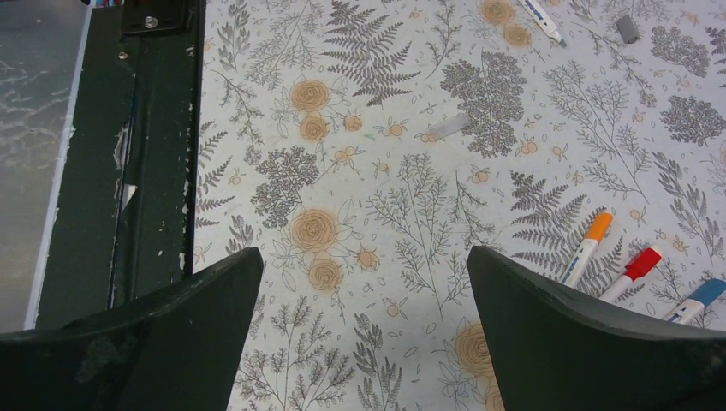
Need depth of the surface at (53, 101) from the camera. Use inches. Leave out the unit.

15.0

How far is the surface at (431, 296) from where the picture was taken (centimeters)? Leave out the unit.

30.9

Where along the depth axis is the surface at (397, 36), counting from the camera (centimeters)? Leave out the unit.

41.0

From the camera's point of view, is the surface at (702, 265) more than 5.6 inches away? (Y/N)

Y

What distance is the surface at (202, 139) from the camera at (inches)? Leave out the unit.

14.4

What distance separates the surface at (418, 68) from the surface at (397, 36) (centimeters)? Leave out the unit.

4.9

